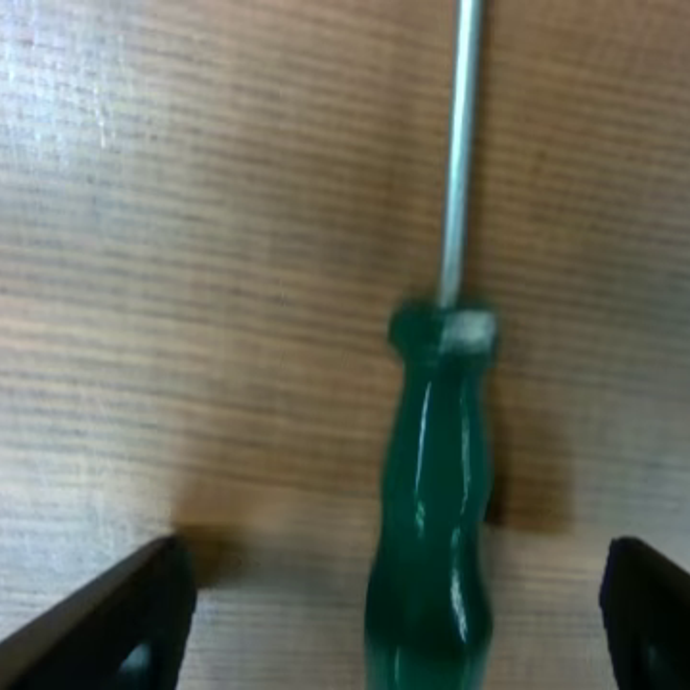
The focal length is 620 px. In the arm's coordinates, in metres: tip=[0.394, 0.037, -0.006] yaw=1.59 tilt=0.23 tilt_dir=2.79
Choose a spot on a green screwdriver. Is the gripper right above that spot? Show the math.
Green screwdriver: pixel (426, 606)
Spot straight below the gripper: (399, 567)
Error right in the image ≈ 0.003 m
Error up in the image ≈ -0.002 m
Image right, in the arm's axes = (cos(yaw), sin(yaw)) = (cos(1.59), sin(1.59)) = (-0.019, 1.000)
Image up, in the arm's axes = (-sin(yaw), cos(yaw)) = (-1.000, -0.019)
Move = error right * image right + error up * image up = 0.003 * (-0.019, 1.000) + (-0.002) * (-1.000, -0.019) = (0.002, 0.003) m
Goal = tip + move = (0.394, 0.037) + (0.002, 0.003) = (0.396, 0.040) m
Length of the move = sqrt(0.002^2 + 0.003^2) = 0.004 m
Lined up (within 0.02 m)? 0.004 < 0.02, so yes
